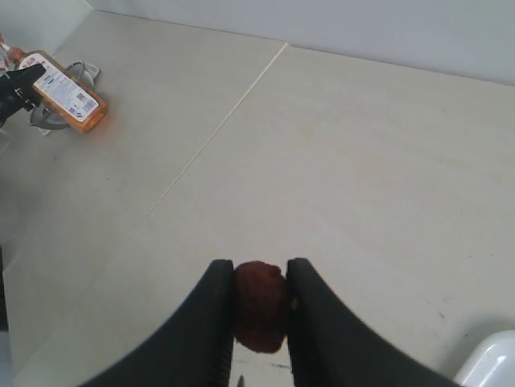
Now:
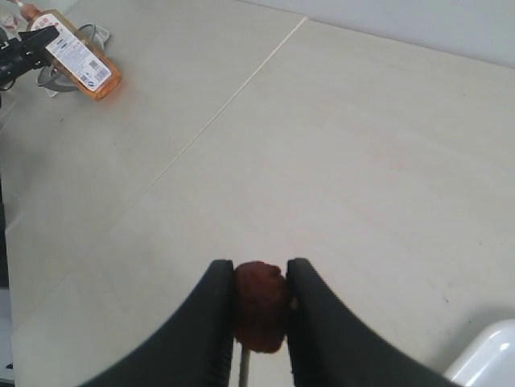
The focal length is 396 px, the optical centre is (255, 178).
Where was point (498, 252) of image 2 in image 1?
[488, 263]
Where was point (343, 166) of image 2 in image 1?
[332, 186]
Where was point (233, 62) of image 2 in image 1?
[220, 90]
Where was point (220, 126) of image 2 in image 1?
[210, 154]
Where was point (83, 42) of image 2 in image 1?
[72, 79]
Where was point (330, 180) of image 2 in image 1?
[320, 200]
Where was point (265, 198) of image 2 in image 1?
[258, 223]
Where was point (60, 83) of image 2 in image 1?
[52, 122]
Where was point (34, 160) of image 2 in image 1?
[29, 199]
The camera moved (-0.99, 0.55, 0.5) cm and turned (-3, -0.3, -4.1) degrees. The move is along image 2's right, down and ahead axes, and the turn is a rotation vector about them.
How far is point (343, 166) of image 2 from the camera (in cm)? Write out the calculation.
In image 1: (332, 186)
Lens distortion: small
Without the rotation = (332, 186) rotated by (3, 0.3, 4.1) degrees = (334, 171)
Shift in x = 334 - 343 = -9 px, too small to triangulate
Depth ≈ 46.0 cm
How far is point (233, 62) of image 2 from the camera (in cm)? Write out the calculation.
In image 1: (220, 90)
Lens distortion: small
Without the rotation = (220, 90) rotated by (3, 0.3, 4.1) degrees = (229, 66)
Shift in x = 229 - 233 = -4 px, too small to triangulate
Depth ≈ 72.1 cm
